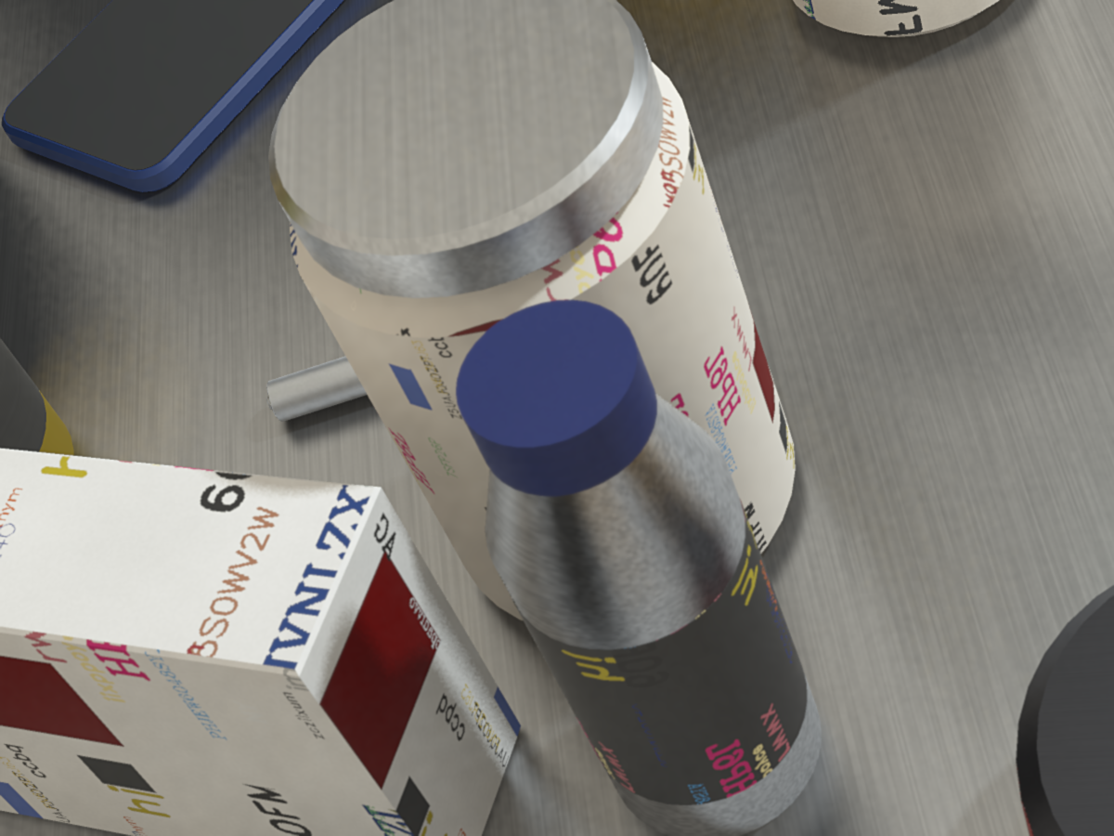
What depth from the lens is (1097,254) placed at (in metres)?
0.47

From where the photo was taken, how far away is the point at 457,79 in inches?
14.60

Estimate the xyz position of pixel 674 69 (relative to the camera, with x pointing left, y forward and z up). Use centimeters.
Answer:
(-3.1, 54.5, 9.2)

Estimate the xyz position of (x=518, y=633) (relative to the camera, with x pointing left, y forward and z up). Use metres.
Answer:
(0.008, 0.446, -0.046)

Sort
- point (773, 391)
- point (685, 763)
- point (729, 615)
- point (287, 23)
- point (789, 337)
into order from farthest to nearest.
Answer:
point (287, 23)
point (789, 337)
point (773, 391)
point (685, 763)
point (729, 615)

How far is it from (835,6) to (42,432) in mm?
224

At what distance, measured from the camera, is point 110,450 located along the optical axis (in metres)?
0.52

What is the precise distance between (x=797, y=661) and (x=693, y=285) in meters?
0.07

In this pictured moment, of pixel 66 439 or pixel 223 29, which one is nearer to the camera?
pixel 66 439

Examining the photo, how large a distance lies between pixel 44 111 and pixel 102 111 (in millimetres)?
20

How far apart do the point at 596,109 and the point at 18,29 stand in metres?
0.34

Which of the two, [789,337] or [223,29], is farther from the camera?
[223,29]

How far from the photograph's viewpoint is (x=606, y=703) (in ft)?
1.20

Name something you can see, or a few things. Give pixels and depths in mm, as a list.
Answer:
- bottle [637,573]: 337 mm

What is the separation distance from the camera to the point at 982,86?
50.8cm

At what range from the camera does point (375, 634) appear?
1.211 ft

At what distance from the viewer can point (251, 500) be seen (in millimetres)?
373

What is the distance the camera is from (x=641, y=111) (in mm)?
356
